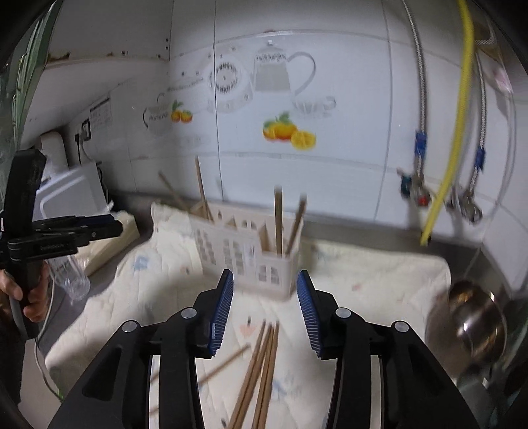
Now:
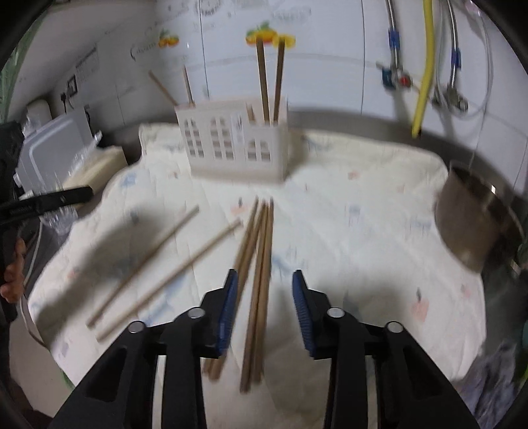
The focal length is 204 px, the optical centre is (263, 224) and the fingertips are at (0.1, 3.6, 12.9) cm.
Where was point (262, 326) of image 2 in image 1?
out of view
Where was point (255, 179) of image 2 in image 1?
[264, 294]
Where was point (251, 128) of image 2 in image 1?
[263, 257]
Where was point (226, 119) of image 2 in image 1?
[239, 243]
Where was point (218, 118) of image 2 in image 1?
[232, 241]
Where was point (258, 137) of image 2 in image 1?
[270, 264]
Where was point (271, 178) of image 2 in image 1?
[279, 297]
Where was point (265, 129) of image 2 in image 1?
[276, 260]
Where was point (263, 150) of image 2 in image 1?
[273, 275]
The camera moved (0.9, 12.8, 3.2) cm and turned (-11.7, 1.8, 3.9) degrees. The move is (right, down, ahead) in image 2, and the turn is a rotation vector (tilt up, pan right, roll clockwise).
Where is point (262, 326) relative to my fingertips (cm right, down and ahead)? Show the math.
In image 1: out of view, so can't triangulate
Depth ≈ 16.5 cm
Right of the camera ≈ -0.1 cm
Down from the camera ≈ 9.1 cm
Offset = (right, down, depth) - fingertips = (-0.1, 9.1, 16.5) - (0.1, 3.6, 12.9) = (-0.2, 5.5, 3.6) cm
Between the fingers? no
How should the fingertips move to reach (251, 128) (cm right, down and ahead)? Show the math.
In image 1: (263, 257)
Lens distortion: too large to triangulate
Depth ≈ 27.6 cm
Right of the camera ≈ -1.8 cm
Down from the camera ≈ -14.1 cm
Offset = (right, down, depth) - fingertips = (-1.8, -14.1, 27.6) - (0.1, 3.6, 12.9) = (-1.9, -17.7, 14.7) cm
Between the fingers? no
